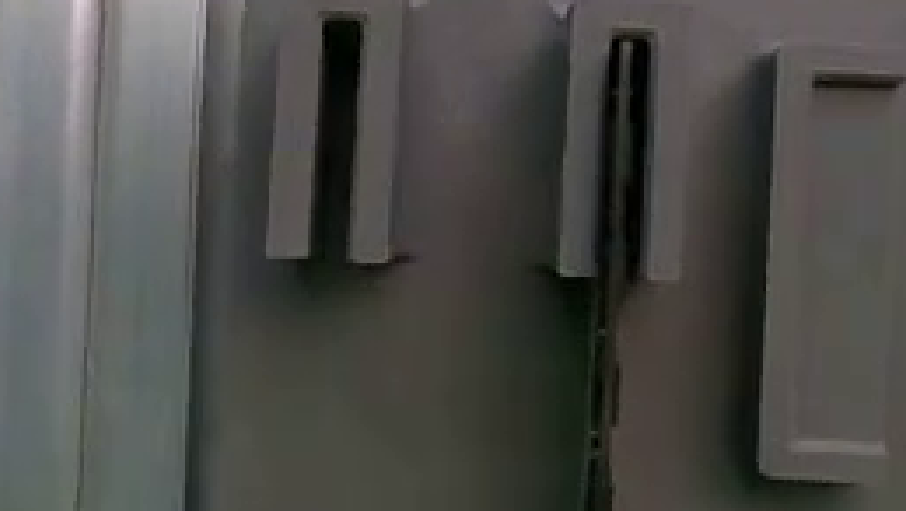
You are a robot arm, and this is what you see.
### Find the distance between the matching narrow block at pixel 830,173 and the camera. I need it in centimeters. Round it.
approximately 19cm

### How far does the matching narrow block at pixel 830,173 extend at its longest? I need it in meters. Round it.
approximately 0.06m

